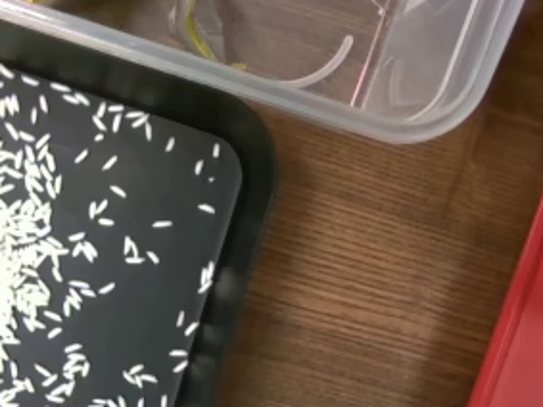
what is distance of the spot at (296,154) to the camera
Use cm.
23.7 centimeters
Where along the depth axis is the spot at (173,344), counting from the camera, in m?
0.232 meters
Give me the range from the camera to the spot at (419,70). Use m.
0.173 meters
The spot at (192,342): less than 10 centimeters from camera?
No
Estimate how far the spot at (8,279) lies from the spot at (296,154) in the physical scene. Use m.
0.114 meters
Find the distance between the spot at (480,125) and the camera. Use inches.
9.5 inches
